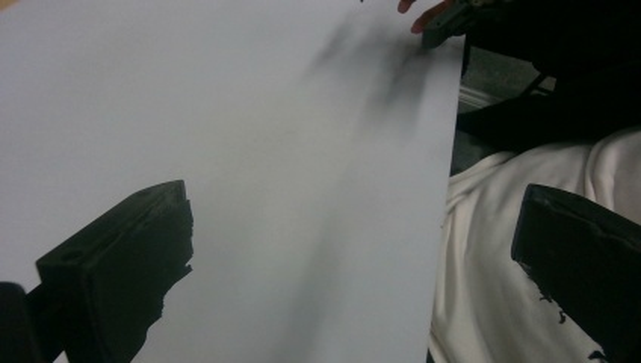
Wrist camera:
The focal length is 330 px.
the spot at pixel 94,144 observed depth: 28.0 cm.
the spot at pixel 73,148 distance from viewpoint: 27.5 cm.
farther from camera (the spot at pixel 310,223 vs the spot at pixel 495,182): The spot at pixel 495,182.
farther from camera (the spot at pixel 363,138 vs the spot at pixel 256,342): The spot at pixel 363,138.
